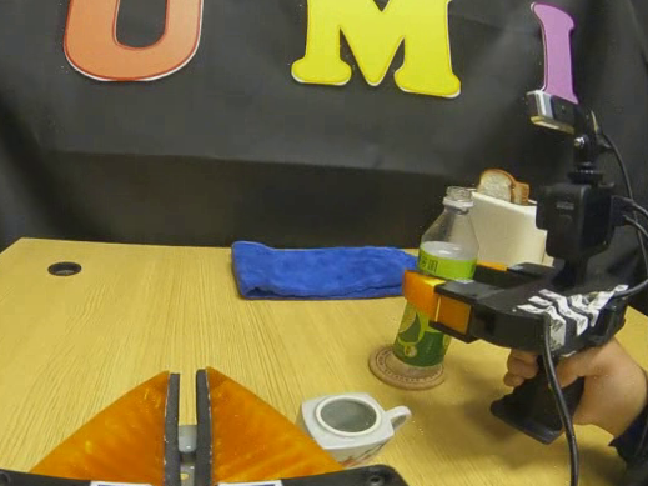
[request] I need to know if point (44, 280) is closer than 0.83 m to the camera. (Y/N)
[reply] Y
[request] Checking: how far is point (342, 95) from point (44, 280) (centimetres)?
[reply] Estimated: 60.1 cm.
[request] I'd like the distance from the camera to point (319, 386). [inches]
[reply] Looks like 14.1 in.
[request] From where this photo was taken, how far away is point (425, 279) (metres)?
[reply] Approximately 0.341 m.
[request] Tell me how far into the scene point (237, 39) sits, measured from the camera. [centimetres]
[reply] That's 61.9 cm.
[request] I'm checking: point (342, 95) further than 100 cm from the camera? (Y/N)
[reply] N
